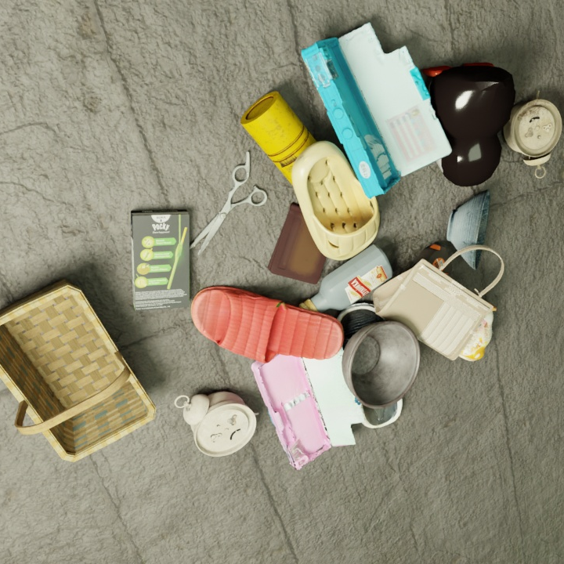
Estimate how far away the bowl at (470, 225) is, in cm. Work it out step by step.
Opposite edges: (485, 190), (472, 268)
Actual size ≈ 13.3 cm
Apparent size = sqrt((485 - 472)^2 + (268 - 190)^2) = 79 px
Focal length ≈ 720 px
Distance from the camera = focal length * actual size / apparent size = 720 * 13.3 / 79 = 121.2 cm
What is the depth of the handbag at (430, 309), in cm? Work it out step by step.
Opposite edges: (375, 308), (495, 309)
Actual size ≈ 19.8 cm
Apparent size = sqrt((495 - 375)^2 + (309 - 308)^2) = 120 px
Distance from the camera = focal length * actual size / apparent size = 720 * 19.8 / 120 = 118.8 cm
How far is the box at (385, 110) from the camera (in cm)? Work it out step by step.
Opposite edges: (319, 40), (386, 192)
Actual size ≈ 24.2 cm
Apparent size = sqrt((386 - 319)^2 + (192 - 40)^2) = 166 px
Distance from the camera = focal length * actual size / apparent size = 720 * 24.2 / 166 = 105.0 cm
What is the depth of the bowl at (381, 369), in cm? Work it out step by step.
Opposite edges: (378, 321), (378, 408)
Actual size ≈ 14.2 cm
Apparent size = 408 - 321 = 87 px
Distance from the camera = focal length * actual size / apparent size = 720 * 14.2 / 87 = 117.5 cm
